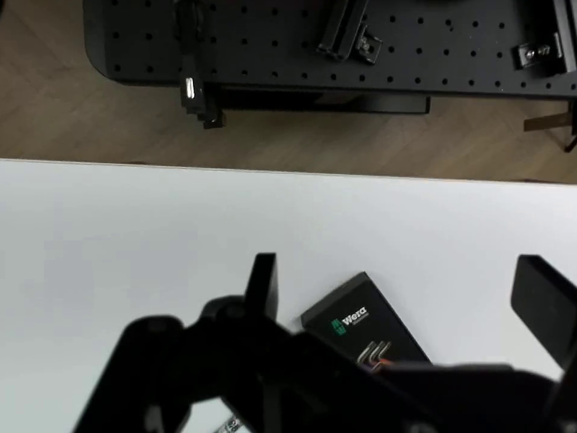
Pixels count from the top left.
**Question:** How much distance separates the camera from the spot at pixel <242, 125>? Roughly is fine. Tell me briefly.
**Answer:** Maybe 4 feet.

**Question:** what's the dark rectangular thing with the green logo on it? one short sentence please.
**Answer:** it looks like a wera tool case or box.

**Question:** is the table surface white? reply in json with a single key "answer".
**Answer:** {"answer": "yes"}

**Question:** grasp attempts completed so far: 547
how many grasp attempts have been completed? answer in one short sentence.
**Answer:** 547 grasp attempts have been completed so far.

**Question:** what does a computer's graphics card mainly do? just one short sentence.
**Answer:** it renders the images and video that get shown on the screen.

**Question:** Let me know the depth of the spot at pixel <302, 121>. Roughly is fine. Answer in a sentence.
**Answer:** I'd say 4 feet.

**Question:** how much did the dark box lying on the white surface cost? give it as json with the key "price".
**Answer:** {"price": "can't tell from the photo"}

